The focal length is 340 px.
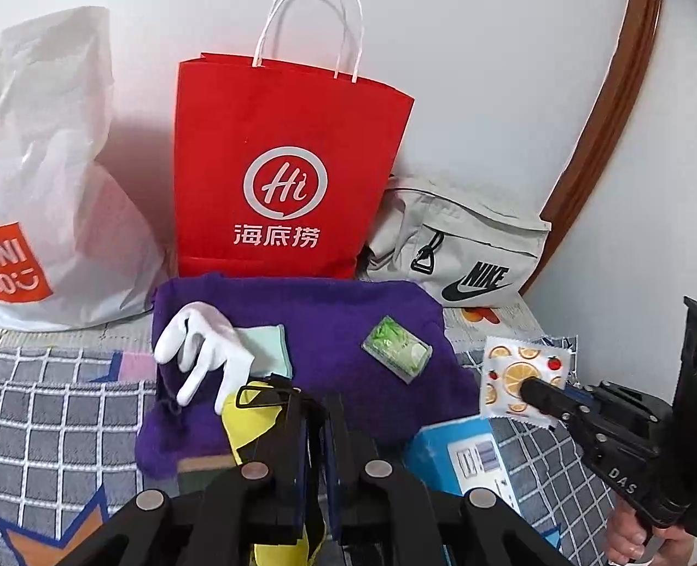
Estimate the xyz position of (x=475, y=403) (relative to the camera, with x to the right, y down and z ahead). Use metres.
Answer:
(0.147, 0.133, 0.346)

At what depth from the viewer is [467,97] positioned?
0.438m

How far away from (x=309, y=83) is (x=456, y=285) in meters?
0.338

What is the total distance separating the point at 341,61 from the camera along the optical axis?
1.172 feet

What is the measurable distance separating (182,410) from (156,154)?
1.001 feet

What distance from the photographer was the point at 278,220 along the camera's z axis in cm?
35.3

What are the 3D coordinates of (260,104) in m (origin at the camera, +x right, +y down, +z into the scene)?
(-0.073, -0.162, 0.264)

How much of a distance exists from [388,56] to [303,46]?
111 millimetres

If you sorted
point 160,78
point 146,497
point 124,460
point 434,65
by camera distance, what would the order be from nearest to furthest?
1. point 146,497
2. point 124,460
3. point 160,78
4. point 434,65

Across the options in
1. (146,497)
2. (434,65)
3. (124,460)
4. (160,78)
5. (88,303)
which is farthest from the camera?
(434,65)

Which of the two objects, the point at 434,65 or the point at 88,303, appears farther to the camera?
the point at 434,65

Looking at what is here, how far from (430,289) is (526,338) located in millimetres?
228

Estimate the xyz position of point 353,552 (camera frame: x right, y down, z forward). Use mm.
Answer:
(11, 228, 220)

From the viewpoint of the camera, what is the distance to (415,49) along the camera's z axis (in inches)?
14.49

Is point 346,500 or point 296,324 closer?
point 346,500

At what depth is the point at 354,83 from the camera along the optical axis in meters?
0.278

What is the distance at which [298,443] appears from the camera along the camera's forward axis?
7.9cm

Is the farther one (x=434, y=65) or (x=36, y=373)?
(x=434, y=65)

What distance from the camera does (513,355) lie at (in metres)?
0.206

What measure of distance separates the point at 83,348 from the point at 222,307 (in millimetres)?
170

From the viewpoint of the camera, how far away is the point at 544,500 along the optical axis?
29.2 cm

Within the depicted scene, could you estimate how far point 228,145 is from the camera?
0.923 ft

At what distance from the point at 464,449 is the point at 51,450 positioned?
1.272 ft
